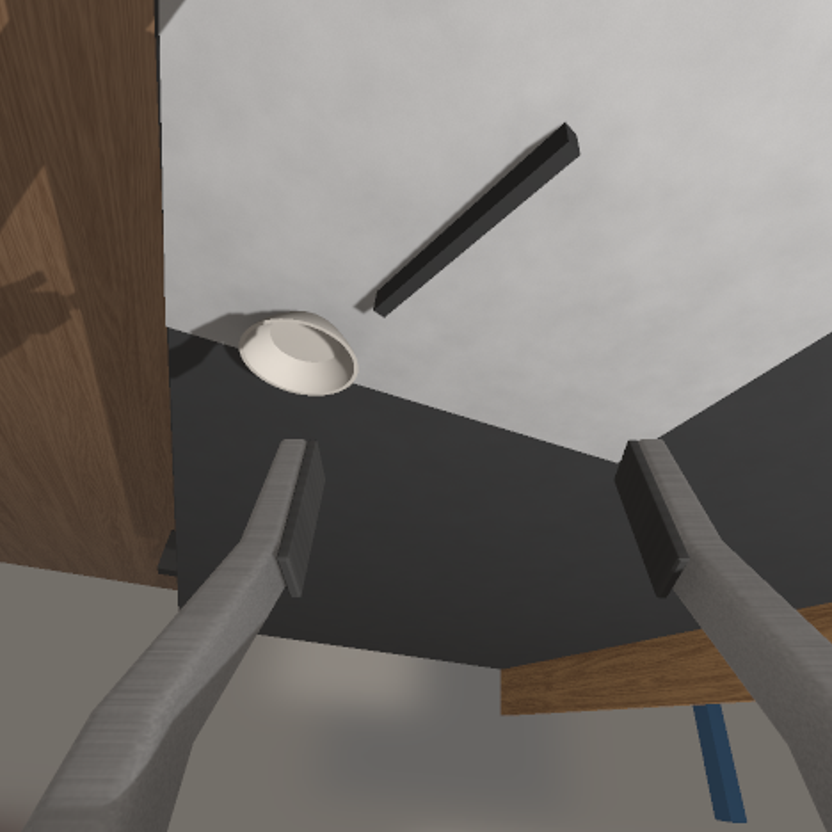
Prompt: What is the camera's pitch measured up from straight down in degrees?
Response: 57 degrees

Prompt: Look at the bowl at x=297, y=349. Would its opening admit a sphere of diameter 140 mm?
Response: no

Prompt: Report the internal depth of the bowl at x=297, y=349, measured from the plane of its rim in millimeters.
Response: 21 mm

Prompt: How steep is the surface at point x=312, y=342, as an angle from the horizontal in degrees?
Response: 0 degrees

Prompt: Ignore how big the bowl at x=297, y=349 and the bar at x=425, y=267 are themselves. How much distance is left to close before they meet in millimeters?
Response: 33 mm

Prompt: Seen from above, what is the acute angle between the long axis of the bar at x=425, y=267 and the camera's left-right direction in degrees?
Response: 50 degrees

